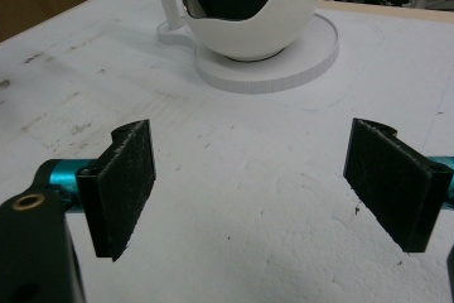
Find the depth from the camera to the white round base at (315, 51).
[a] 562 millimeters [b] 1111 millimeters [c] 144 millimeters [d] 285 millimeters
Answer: [d] 285 millimeters
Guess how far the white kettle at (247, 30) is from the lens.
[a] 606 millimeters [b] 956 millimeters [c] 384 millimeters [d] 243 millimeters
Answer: [d] 243 millimeters
